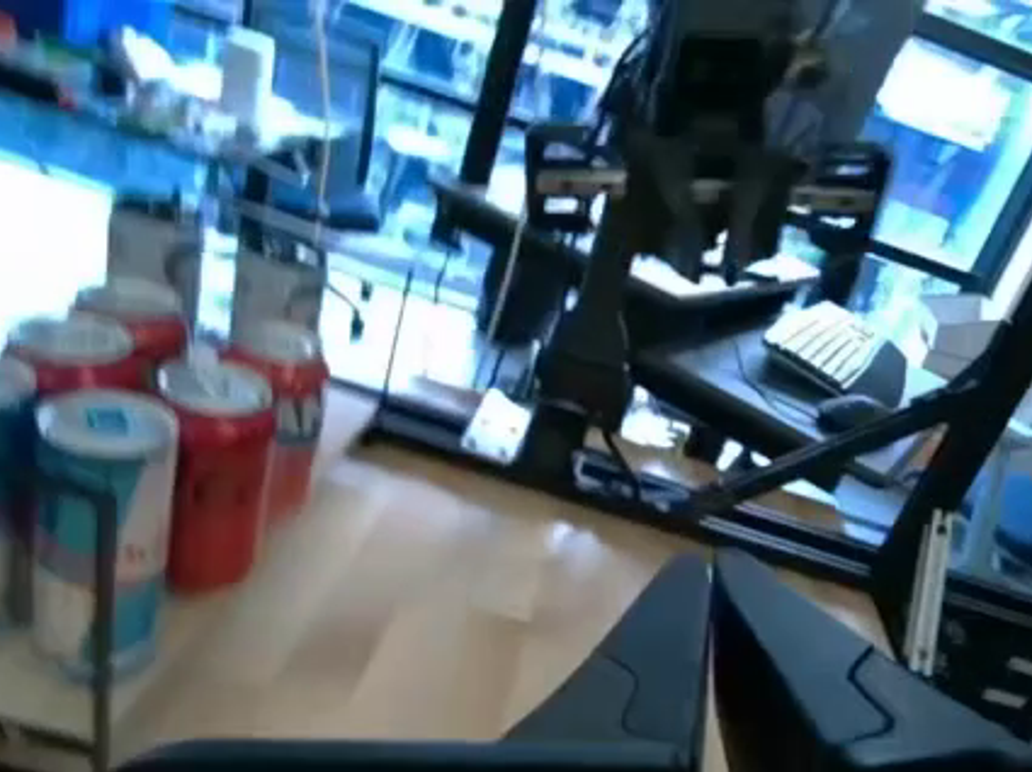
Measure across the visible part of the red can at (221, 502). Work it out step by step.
Actual size ≈ 12.9 cm
Endpoints: (213, 360), (227, 586)
Size in pixels = √((227 − 213)² + (586 − 360)²) = 226 px
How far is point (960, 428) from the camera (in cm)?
71.0
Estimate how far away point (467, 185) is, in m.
1.167
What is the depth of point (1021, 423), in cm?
190.2
